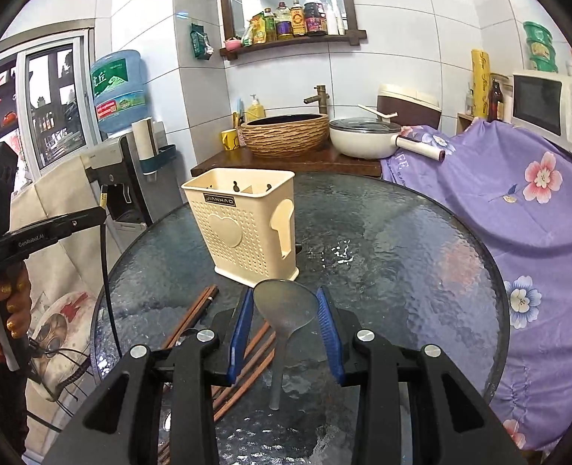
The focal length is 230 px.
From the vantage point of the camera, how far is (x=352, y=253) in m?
0.376

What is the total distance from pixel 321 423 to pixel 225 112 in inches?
53.45

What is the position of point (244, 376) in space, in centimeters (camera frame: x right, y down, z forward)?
(-4.6, 16.0, 21.7)

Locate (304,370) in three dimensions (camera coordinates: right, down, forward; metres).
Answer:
(0.021, 0.152, 0.220)

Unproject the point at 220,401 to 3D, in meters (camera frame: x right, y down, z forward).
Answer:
(-0.068, 0.177, 0.187)

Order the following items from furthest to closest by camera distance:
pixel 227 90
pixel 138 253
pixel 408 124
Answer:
pixel 227 90 → pixel 408 124 → pixel 138 253

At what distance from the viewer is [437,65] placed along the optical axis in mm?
741

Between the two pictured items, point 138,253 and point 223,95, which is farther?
point 223,95

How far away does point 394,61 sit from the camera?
81.8cm

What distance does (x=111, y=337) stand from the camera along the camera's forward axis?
25.7 cm

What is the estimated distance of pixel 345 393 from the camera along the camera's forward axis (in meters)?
0.190

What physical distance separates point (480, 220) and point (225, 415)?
2.257 ft

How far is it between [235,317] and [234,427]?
181 millimetres

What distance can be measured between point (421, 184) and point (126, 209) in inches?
50.06

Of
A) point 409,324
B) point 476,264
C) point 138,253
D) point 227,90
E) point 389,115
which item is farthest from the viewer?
point 227,90

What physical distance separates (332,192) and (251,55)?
3.294ft

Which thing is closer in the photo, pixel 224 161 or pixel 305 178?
pixel 305 178

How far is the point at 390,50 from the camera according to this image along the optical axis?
0.787 m

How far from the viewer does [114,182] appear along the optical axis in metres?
0.829

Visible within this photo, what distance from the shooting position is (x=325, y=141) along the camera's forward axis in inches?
36.86

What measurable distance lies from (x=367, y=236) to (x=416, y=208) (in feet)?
0.578

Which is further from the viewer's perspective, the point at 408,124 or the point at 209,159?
the point at 209,159

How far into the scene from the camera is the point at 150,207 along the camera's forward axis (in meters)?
0.930
